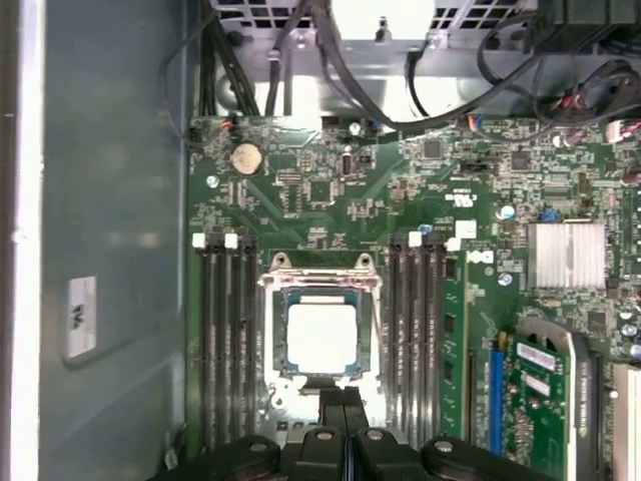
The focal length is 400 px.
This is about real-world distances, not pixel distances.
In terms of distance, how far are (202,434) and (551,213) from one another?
0.881 feet

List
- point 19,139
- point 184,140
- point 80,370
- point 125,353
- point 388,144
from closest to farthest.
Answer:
point 19,139, point 80,370, point 125,353, point 184,140, point 388,144

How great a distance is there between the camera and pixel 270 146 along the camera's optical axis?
26.6 cm

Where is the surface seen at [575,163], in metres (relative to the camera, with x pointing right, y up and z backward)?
(0.171, 0.054, -0.262)

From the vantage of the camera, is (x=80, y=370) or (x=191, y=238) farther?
(x=191, y=238)

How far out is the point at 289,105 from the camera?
0.921ft

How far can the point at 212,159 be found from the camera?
0.266m

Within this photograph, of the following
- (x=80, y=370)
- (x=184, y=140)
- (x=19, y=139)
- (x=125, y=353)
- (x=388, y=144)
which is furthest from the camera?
(x=388, y=144)

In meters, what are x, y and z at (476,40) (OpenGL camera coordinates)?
(0.112, 0.145, -0.280)

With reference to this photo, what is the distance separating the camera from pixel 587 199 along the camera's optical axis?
10.21 inches

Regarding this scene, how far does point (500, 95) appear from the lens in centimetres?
27.3

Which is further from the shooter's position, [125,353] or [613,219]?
[613,219]

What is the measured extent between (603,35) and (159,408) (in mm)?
316

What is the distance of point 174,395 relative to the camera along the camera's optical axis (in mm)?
259

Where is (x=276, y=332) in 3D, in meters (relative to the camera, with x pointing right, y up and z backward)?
(-0.027, -0.058, -0.262)

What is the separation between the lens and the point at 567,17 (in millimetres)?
187

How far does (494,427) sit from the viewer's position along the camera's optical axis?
0.256m

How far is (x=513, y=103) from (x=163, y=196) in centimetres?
24.1

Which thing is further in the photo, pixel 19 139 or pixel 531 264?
pixel 531 264

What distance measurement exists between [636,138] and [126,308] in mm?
328

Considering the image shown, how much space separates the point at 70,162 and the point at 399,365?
0.706 feet

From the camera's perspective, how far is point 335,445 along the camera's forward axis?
0.100 metres
